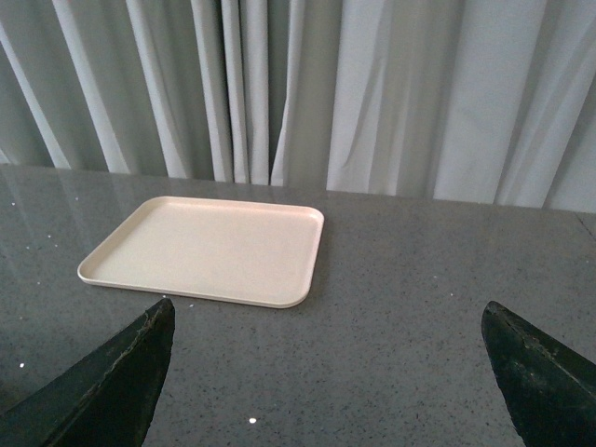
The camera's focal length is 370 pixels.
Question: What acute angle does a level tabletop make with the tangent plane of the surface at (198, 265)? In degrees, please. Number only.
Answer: 1

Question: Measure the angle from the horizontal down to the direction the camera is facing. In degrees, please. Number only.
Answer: 32

